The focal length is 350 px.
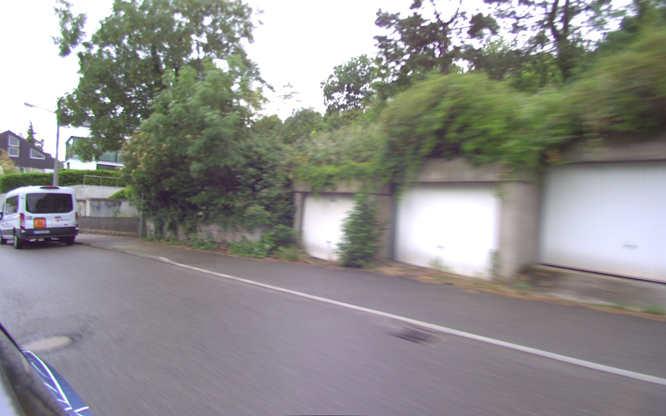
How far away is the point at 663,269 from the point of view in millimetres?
6039

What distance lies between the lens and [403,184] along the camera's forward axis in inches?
358

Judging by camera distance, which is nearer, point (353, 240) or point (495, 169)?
point (495, 169)

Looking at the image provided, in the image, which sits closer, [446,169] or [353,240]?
[446,169]

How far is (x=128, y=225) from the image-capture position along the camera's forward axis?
729 inches

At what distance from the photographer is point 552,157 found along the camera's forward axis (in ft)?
23.5

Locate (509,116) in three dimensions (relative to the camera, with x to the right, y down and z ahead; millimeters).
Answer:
(3690, -1787, 7031)

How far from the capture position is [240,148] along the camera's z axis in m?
13.0

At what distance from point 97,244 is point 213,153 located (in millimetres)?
6459

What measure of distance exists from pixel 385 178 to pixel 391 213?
107 centimetres

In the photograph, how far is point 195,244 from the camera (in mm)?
12788

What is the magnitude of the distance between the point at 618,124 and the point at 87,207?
3361 centimetres

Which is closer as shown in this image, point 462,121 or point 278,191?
point 462,121

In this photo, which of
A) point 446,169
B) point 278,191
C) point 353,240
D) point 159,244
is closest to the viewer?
point 446,169

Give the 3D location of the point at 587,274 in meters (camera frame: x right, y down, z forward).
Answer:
(5.02, 1.26, 6.70)

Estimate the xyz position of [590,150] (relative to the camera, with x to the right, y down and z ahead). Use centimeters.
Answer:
(503, -105, 664)

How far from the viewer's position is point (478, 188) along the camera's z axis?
7.66 meters

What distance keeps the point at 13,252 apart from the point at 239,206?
8.68 metres

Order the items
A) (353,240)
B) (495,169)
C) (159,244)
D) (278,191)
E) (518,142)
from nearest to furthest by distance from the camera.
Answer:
(518,142)
(495,169)
(353,240)
(278,191)
(159,244)

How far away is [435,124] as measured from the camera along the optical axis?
735 cm

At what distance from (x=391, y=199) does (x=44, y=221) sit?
1409 cm

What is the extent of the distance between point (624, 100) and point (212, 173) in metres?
12.7

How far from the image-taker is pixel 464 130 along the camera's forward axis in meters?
7.62
